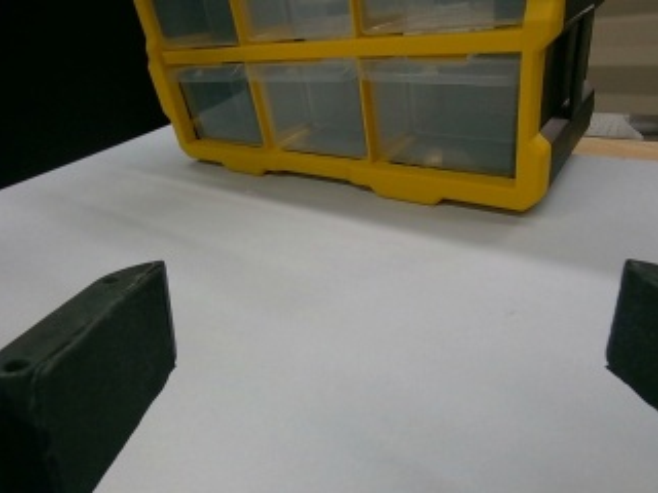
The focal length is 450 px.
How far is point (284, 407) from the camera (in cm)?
19.9
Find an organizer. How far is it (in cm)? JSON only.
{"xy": [416, 97], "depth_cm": 31.4}
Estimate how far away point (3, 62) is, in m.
0.855
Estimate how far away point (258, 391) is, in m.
0.209
